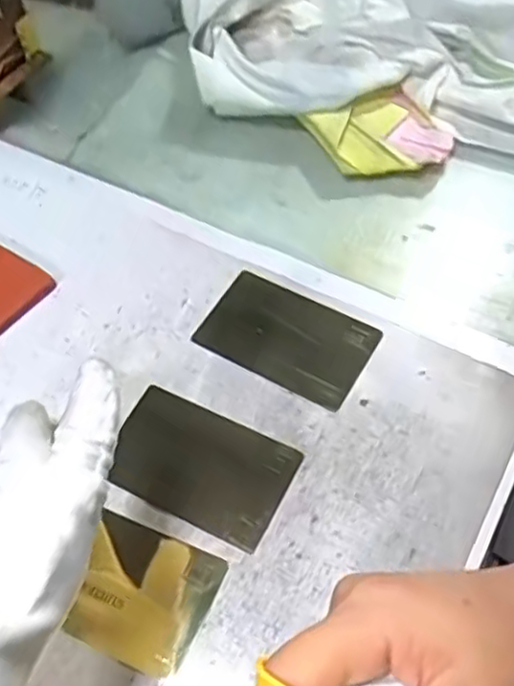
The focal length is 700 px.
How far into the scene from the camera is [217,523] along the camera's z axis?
1.013ft

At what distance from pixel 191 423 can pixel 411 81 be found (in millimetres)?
267

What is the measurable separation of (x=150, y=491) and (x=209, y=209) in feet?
0.590

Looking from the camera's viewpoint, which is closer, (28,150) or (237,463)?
(237,463)

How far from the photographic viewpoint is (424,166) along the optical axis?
42.4 cm

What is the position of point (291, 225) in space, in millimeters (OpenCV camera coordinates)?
(20, -67, 411)

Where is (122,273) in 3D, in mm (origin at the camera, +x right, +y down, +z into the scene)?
(-75, -38, 392)

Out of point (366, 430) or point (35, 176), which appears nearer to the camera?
point (366, 430)

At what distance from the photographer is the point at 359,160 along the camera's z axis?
1.400 feet

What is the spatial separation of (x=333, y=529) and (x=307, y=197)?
20.6cm

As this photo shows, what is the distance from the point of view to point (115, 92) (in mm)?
491

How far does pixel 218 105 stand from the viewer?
17.91 inches

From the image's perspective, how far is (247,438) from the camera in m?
0.331

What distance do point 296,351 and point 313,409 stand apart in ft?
0.114

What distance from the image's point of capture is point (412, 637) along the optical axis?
213 mm

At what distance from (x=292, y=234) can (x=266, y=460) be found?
14.4cm

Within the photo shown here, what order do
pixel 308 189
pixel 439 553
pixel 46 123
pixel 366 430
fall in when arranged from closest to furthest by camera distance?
pixel 439 553 < pixel 366 430 < pixel 308 189 < pixel 46 123

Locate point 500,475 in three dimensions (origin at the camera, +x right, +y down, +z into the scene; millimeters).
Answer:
(108, 59, 315)

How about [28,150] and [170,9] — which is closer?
[28,150]

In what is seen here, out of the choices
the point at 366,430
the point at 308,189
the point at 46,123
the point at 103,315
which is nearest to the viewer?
the point at 366,430

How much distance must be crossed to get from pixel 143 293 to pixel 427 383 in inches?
6.20

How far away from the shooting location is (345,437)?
329mm

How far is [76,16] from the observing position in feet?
1.814
